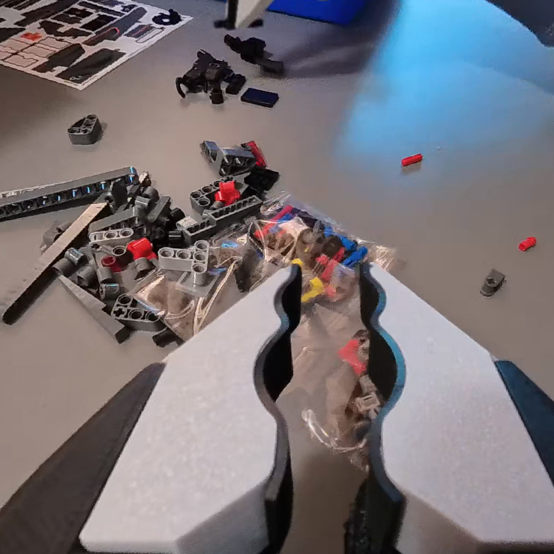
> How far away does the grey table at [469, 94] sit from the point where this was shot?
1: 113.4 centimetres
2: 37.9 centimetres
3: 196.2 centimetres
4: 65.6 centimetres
2: 37.9 centimetres
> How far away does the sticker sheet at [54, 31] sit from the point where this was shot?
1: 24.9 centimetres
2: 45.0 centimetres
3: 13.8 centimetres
2: 45.0 centimetres
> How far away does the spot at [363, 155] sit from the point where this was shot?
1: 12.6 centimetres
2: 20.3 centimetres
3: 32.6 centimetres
3: 32.6 centimetres
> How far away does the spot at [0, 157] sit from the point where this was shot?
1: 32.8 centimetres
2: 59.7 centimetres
1: 32.8 centimetres
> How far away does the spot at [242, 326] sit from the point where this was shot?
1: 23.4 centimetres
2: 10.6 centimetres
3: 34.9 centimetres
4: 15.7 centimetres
2: 10.6 centimetres
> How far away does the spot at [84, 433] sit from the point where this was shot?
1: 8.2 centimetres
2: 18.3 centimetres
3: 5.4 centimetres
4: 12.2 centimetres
1: 8.2 centimetres
